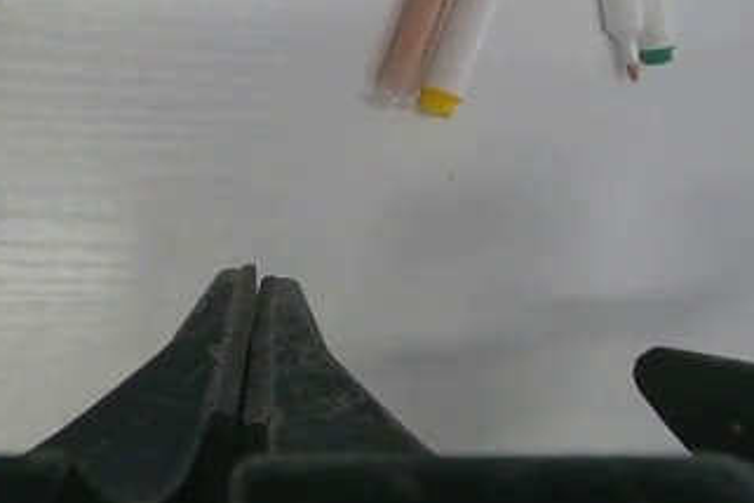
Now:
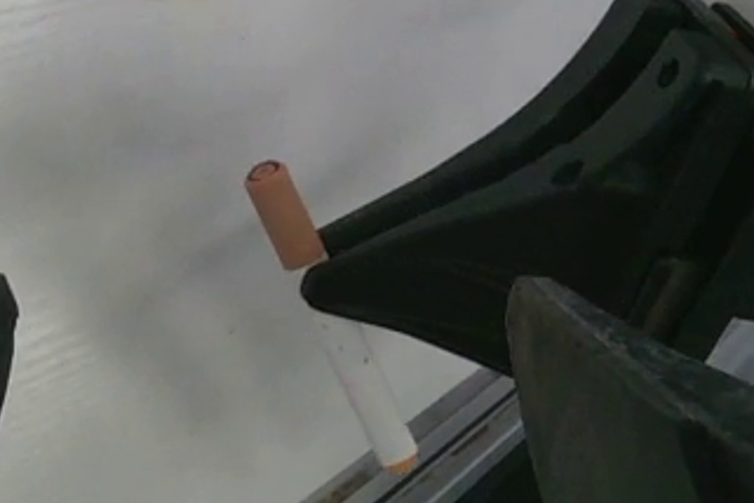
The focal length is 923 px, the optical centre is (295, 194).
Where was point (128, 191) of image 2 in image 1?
hidden
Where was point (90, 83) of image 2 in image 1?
[260, 182]
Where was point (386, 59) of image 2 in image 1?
[605, 245]
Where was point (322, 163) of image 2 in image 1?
[485, 340]
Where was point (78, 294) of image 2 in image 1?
hidden
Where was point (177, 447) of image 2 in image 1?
out of view
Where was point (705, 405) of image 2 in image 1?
on the gripper
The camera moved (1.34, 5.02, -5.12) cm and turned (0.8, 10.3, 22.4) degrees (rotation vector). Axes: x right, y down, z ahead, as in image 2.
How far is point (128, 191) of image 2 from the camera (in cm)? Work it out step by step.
Same point in image 1: hidden, so can't triangulate
Estimated depth ≈ 31.5 cm
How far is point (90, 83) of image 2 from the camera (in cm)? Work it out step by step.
Same point in image 1: (260, 182)
Lens distortion: small
Corrected for the turn = (260, 182) rotated by (-0.8, -10.3, -22.4) degrees = (96, 242)
Parallax in y = 242 - 83 = 159 px
Pixels from centre = 242 - 194 = 48 px
Depth = (focal length * move down - pixels from centre * move ahead) / parallax = (923 * 5.02 - 48 * (-5.12)) / 159 = (4633.46 - (-245.76)) / 159 = 4879.22 / 159 = 30.7 cm
